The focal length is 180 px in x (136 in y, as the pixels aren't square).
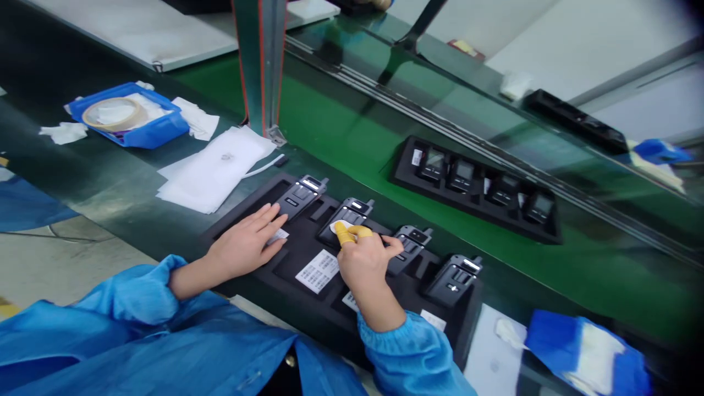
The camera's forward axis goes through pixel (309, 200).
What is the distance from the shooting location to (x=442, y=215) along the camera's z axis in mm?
420

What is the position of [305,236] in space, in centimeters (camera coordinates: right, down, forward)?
(-0.7, 8.9, 33.4)

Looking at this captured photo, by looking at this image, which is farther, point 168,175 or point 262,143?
point 262,143

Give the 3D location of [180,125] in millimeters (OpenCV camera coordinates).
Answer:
(-258, -198, 355)

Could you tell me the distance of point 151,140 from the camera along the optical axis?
0.33 m

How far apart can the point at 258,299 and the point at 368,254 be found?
20.1cm

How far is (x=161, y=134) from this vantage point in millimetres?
338

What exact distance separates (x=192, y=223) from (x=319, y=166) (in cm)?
29.0

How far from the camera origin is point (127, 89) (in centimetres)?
33.6

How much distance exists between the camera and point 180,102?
1.264 feet

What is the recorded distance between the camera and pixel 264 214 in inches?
11.78

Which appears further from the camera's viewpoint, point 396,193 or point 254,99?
point 396,193

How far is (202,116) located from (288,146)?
20.8 cm

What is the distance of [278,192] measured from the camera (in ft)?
1.11

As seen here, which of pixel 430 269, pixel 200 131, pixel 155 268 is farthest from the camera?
pixel 200 131

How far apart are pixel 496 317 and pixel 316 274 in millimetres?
390

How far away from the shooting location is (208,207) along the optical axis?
1.079 feet

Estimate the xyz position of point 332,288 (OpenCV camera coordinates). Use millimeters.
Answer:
(38, 191, 294)

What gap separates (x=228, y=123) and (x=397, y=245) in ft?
1.55

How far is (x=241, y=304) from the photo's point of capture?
0.28m

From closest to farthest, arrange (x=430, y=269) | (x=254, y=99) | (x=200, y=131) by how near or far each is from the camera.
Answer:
(x=254, y=99) → (x=430, y=269) → (x=200, y=131)

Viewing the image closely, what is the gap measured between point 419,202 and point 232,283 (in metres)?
0.45
